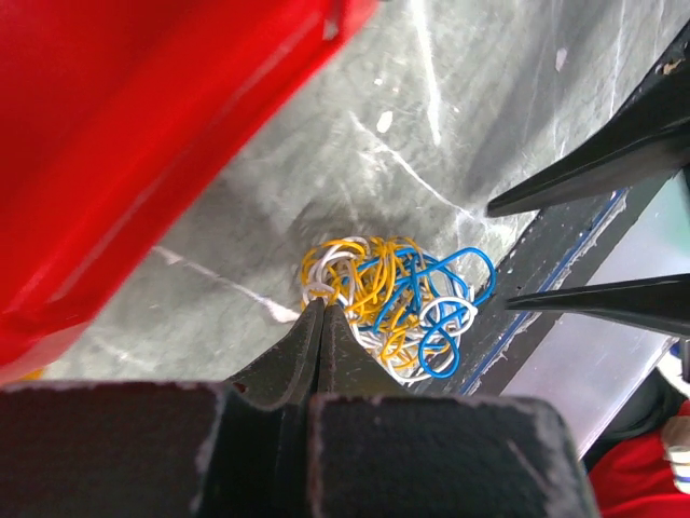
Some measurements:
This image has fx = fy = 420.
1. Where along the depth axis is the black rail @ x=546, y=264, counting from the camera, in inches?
11.3 inches
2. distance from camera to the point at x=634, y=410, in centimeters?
80.5 centimeters
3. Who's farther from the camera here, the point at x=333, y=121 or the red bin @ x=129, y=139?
The point at x=333, y=121
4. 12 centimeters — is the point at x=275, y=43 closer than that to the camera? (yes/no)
Yes
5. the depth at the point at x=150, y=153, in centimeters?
8.1 centimeters
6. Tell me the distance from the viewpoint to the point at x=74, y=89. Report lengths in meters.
0.105 meters
